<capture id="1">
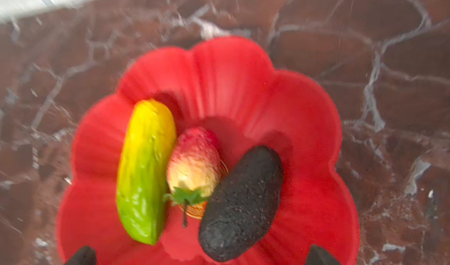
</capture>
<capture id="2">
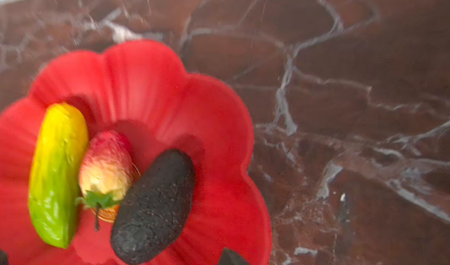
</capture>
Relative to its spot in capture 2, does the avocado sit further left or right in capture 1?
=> Right.
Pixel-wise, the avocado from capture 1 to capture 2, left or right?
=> Left.
